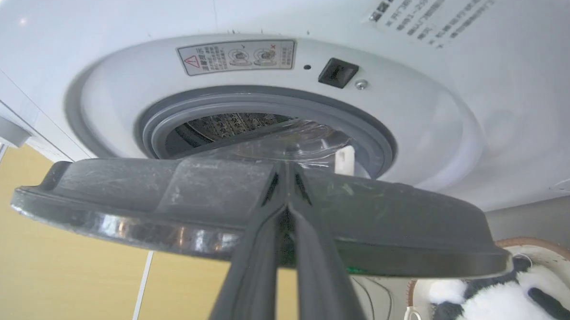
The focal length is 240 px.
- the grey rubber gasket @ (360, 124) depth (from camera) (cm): 22.8
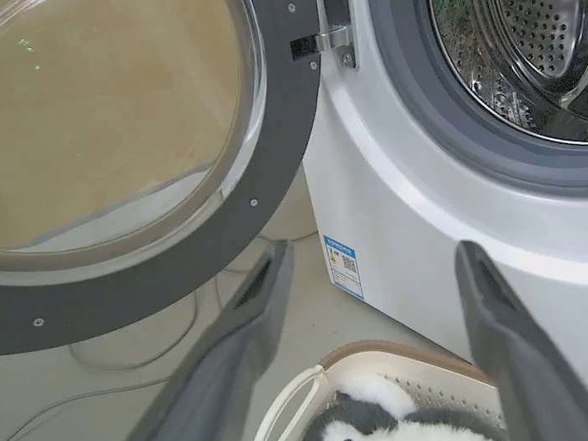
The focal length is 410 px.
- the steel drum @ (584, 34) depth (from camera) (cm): 54.0
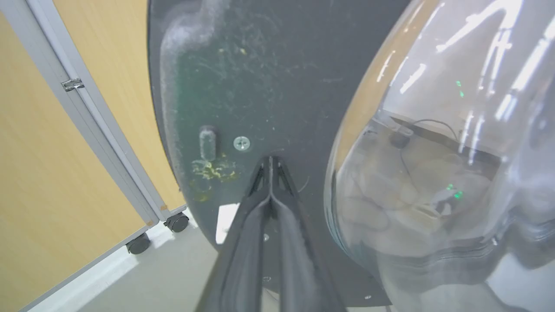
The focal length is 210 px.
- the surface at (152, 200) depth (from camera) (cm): 52.9
